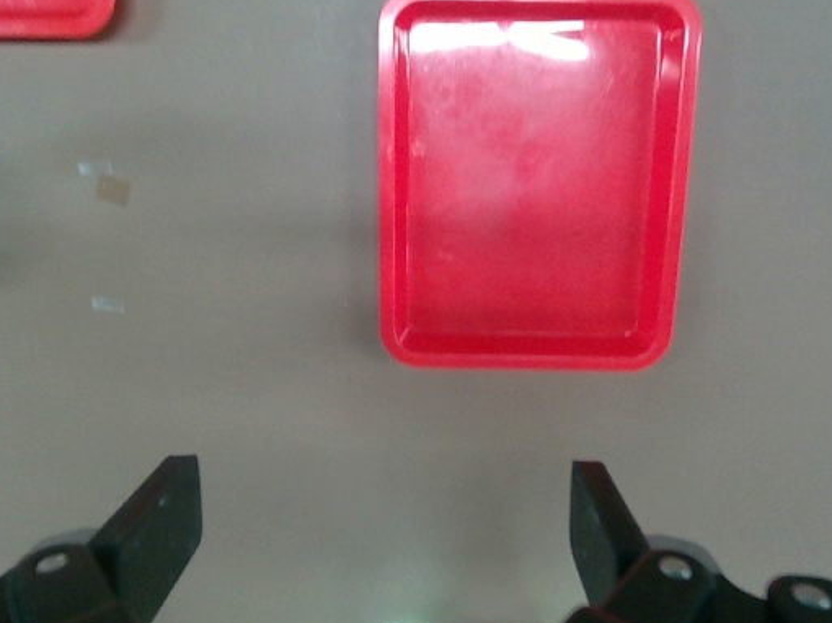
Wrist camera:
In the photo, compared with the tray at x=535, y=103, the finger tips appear lower.
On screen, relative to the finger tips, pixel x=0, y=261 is higher.
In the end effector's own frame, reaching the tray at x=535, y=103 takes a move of 0.10 m right, 0.14 m up and 0.40 m forward.
